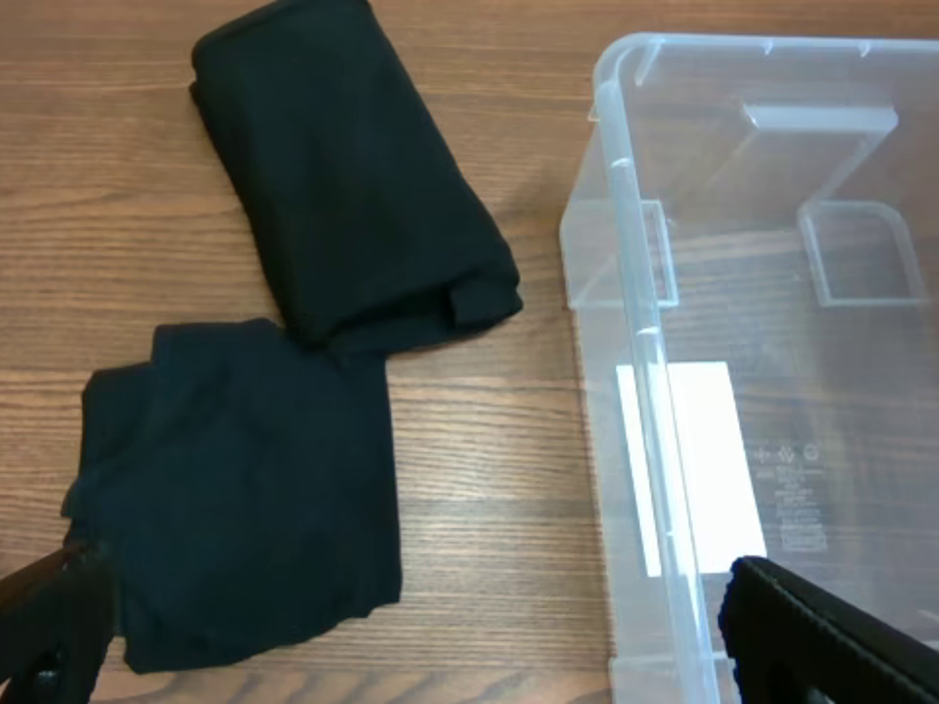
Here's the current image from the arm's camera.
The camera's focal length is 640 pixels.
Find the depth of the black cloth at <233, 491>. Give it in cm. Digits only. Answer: 32.0
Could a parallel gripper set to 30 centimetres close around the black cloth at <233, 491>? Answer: yes
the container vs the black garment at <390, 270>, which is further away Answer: container
